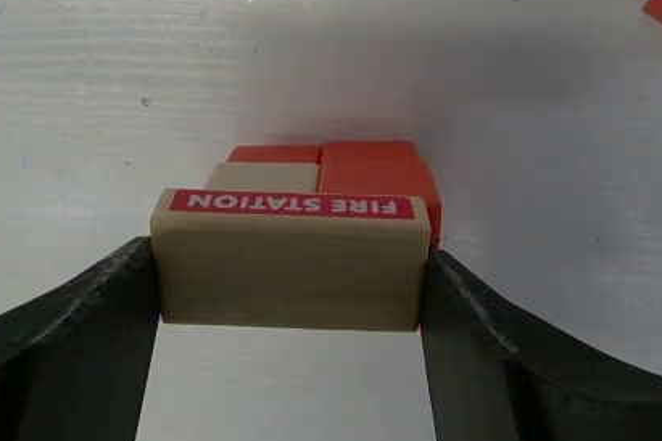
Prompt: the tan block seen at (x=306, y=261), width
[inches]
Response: approximately 1.2 inches

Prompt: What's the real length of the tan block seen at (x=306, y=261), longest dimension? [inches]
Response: approximately 2.3 inches

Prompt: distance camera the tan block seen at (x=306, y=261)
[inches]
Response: approximately 5.4 inches

